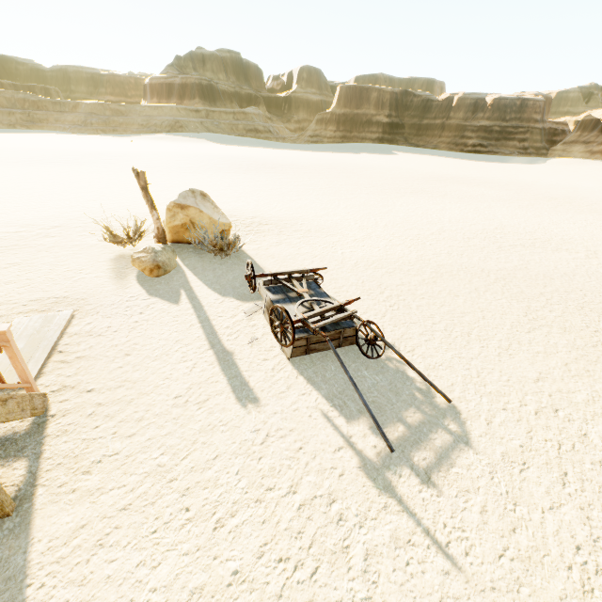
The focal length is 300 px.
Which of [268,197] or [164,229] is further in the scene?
[268,197]

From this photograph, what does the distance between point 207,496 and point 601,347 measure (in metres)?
7.51

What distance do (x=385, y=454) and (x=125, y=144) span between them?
6958 centimetres

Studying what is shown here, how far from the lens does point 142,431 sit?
3861 millimetres

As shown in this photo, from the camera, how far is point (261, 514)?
3.09 m

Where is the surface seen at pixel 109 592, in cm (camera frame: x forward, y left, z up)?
(253, 161, -244)

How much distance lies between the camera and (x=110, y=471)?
11.1 feet

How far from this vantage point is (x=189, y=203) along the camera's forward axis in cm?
938

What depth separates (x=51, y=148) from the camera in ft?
136

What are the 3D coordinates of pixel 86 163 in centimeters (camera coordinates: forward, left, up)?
(2827, 2018, 1294)

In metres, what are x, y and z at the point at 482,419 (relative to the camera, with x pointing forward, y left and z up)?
(4.25, -2.56, -1.68)

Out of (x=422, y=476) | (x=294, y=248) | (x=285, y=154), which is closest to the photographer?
(x=422, y=476)

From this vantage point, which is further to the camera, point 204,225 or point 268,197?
point 268,197

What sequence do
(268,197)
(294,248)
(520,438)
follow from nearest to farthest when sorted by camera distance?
1. (520,438)
2. (294,248)
3. (268,197)

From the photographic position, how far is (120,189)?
1783 cm

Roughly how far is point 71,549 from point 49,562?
158 millimetres

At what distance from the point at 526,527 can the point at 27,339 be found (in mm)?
7645

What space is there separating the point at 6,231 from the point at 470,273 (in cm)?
1532

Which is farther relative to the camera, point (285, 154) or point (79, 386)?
point (285, 154)

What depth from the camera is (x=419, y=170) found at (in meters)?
36.3

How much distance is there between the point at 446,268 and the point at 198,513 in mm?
8795

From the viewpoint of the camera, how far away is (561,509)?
3.26m

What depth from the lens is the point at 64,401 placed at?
422cm
